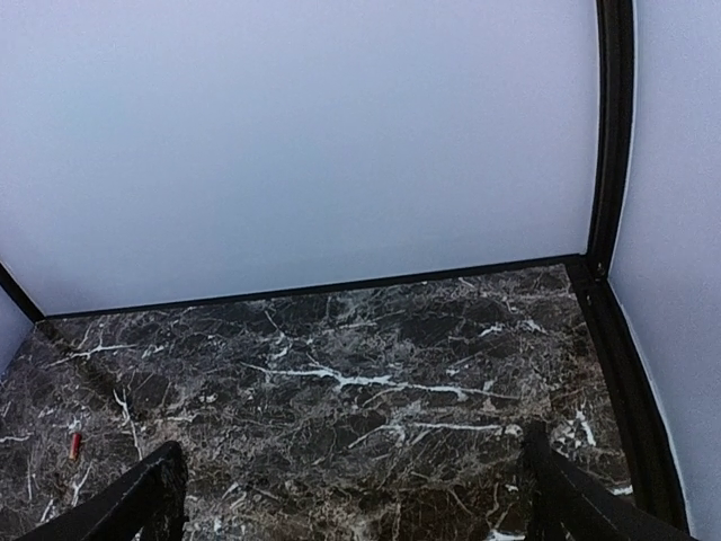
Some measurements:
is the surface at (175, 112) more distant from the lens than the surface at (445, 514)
yep
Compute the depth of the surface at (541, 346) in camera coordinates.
37.6 centimeters
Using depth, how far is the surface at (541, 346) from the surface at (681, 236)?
18.8 centimeters
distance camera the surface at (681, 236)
27.0 centimeters
